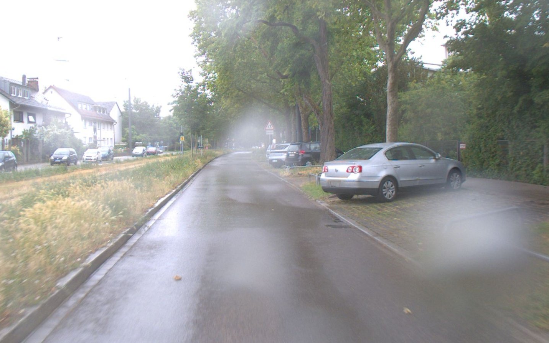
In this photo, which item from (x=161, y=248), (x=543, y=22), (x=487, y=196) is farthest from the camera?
(x=543, y=22)

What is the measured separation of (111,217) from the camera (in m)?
10.8

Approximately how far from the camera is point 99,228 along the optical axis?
31.1ft

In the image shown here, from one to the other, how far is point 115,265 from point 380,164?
31.6ft

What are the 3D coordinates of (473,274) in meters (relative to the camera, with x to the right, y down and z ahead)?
(2.31, 1.14, 7.36)

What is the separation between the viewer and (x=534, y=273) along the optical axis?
6865mm

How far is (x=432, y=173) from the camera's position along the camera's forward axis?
17.2m

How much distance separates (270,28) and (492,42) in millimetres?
16393

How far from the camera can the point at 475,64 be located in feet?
66.8

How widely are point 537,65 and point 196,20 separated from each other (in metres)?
33.4

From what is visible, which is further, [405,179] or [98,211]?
[405,179]

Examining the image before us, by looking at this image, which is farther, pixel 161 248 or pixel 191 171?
pixel 191 171

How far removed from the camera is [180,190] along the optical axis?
21034 mm

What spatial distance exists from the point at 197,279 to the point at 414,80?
26.3m

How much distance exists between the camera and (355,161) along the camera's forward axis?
1603cm

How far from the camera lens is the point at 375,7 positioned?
2248 cm

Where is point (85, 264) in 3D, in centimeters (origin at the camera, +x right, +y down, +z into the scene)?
(-222, 104, 720)

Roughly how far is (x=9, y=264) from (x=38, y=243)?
1111 millimetres

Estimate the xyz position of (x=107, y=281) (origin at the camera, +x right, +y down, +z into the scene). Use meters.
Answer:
(-1.93, 1.21, 7.15)

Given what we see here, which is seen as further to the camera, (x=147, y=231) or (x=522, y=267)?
(x=147, y=231)

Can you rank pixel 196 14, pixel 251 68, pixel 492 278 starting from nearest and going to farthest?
pixel 492 278 < pixel 196 14 < pixel 251 68

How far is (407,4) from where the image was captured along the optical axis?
20250mm

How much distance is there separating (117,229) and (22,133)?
66761 millimetres
